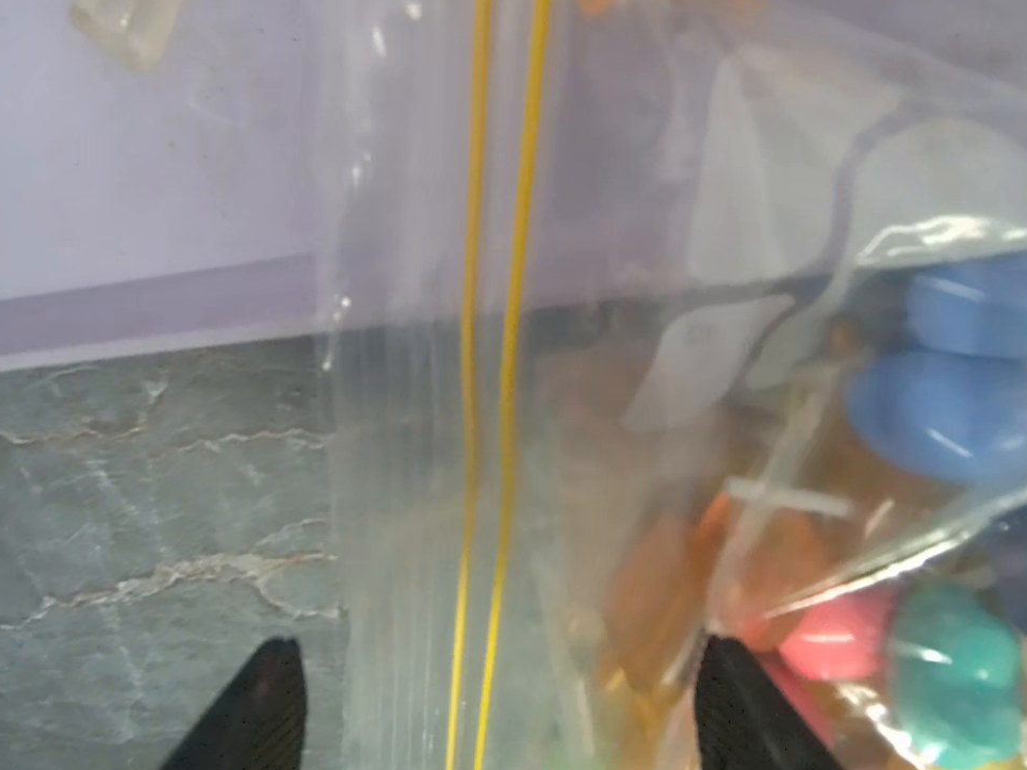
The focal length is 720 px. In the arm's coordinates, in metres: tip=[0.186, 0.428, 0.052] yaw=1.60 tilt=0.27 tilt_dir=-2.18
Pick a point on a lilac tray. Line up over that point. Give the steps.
Lilac tray: pixel (10, 205)
Spot straight below the gripper: (543, 509)
Offset right in the picture ~ -0.103 m
Offset up in the picture ~ 0.049 m
Picture right, in the arm's axes = (cos(yaw), sin(yaw)) = (cos(1.60), sin(1.60)) = (-0.029, 1.000)
Picture up, in the arm's axes = (-sin(yaw), cos(yaw)) = (-1.000, -0.029)
Move = offset right * picture right + offset up * picture up = -0.103 * (-0.029, 1.000) + 0.049 * (-1.000, -0.029) = (-0.046, -0.104) m
Target = tip + move = (0.186, 0.428) + (-0.046, -0.104) = (0.140, 0.324) m
Distance to move = sqrt((-0.046)**2 + (-0.104)**2) = 0.114 m
Already lined up (within 0.02 m)? 0.114 >= 0.02, so no
